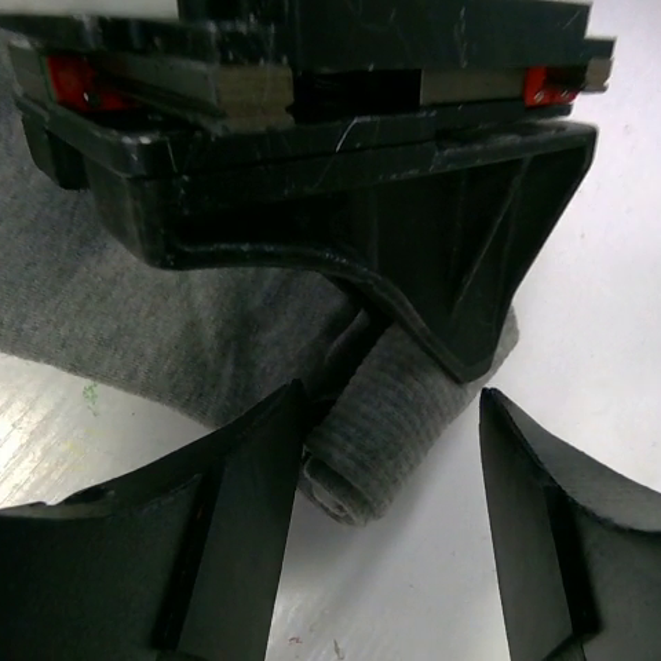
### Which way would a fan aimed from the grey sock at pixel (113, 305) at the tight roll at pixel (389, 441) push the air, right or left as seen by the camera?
right

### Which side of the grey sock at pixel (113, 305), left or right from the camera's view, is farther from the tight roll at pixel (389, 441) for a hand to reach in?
left

